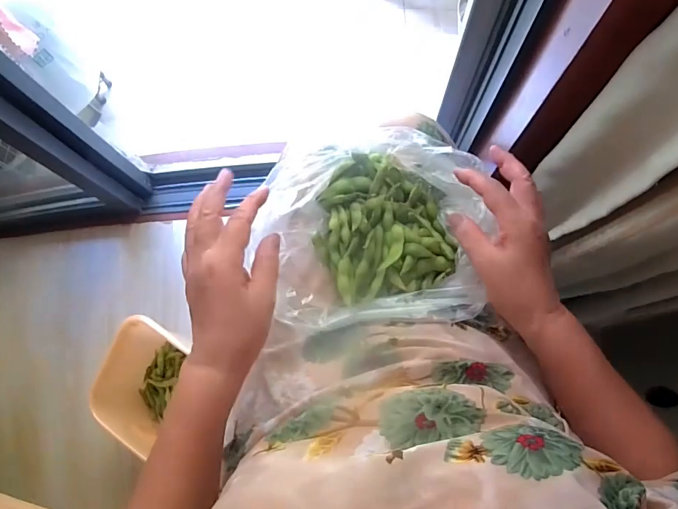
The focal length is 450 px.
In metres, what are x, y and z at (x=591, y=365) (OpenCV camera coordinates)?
(0.197, 0.084, 0.302)

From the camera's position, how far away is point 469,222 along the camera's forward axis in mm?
368

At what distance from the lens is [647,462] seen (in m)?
0.27

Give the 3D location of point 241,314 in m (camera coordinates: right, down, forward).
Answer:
(-0.074, 0.045, 0.331)

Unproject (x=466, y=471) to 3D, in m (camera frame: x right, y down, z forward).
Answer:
(0.070, 0.120, 0.219)

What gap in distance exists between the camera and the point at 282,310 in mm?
386

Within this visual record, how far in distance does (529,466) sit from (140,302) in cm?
95.4

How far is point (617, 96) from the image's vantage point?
315mm

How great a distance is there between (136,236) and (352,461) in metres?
0.93

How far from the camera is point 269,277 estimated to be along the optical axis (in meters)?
0.35

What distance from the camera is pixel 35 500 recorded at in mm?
841

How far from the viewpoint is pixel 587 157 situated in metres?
0.40

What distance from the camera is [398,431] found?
0.28m

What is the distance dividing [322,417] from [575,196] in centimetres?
37.8

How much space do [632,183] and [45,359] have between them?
122.1cm

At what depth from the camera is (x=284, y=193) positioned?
43.4 centimetres
